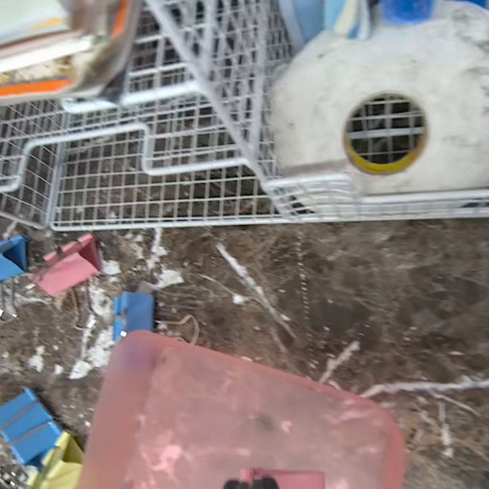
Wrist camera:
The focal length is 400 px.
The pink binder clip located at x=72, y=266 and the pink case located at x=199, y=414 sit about 146 mm from each other.
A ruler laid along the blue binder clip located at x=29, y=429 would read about 51 mm.
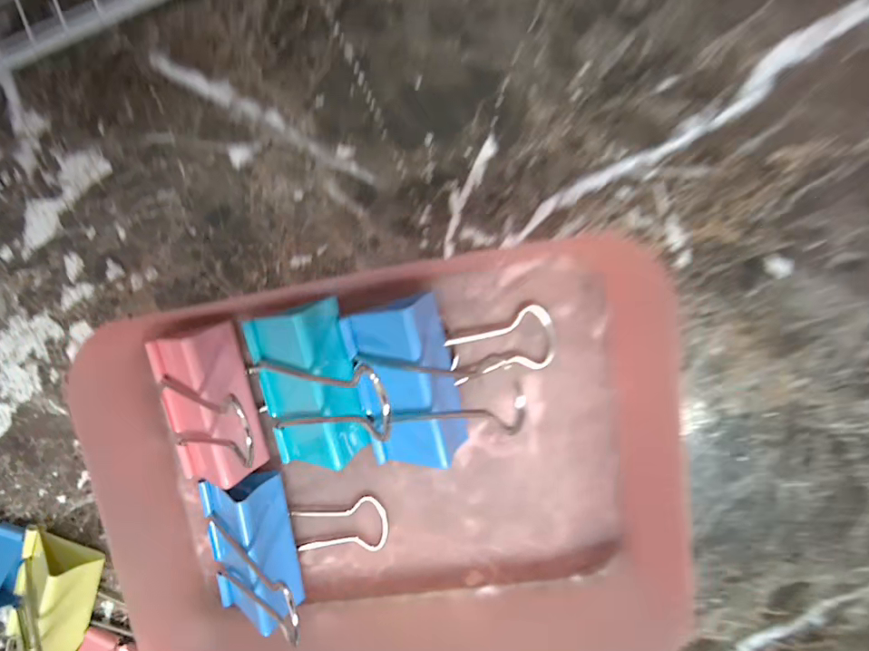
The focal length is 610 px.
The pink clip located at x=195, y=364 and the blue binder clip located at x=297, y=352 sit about 35 mm from each other.
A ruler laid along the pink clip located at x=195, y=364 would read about 51 mm.
